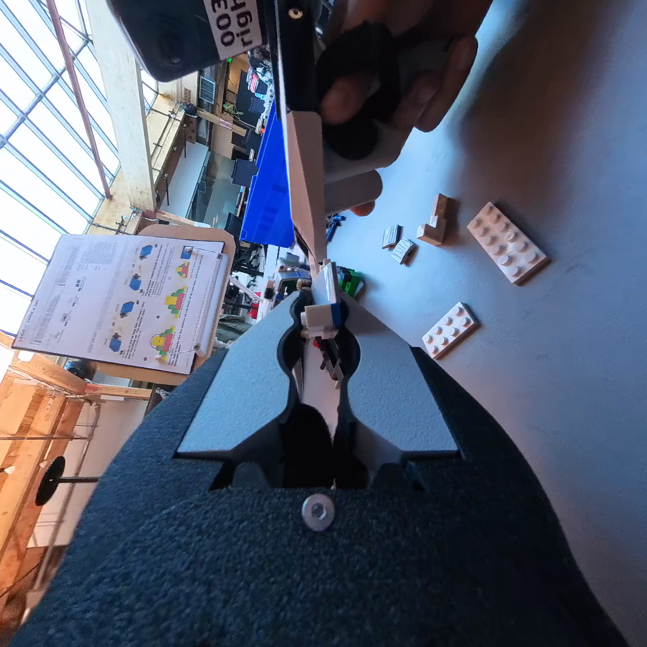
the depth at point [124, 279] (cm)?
Its depth is about 58.7 centimeters.
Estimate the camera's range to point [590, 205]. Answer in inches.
4.1 inches or so.
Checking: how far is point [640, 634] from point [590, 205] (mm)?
134 millimeters or so.
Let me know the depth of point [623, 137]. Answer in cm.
Around 10.0 centimeters.
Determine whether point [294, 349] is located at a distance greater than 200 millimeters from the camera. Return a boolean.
False
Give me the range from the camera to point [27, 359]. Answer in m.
I'd say 3.662 meters.
